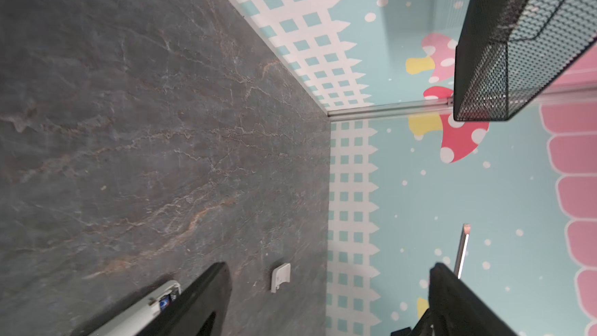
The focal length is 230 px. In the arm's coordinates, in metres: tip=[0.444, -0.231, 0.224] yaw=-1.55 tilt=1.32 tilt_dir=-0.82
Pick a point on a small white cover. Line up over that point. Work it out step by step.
Small white cover: pixel (280, 277)
Where the gripper would land: (33, 252)
Error right in the image ≈ 0.330 m
Error up in the image ≈ -0.096 m
Image right, in the arm's axes = (cos(yaw), sin(yaw)) = (cos(-1.55), sin(-1.55)) = (0.021, -1.000)
Image up, in the arm's axes = (-sin(yaw), cos(yaw)) = (1.000, 0.021)
Move = error right × image right + error up × image up = 0.330 × (0.021, -1.000) + (-0.096) × (1.000, 0.021) = (-0.089, -0.332) m
Goal = tip + move = (0.444, -0.231) + (-0.089, -0.332) = (0.355, -0.563) m
Distance to move = √((-0.089)² + (-0.332)²) = 0.344 m
Lined up before moving (within 0.02 m)? 0.344 ≥ 0.02, so no
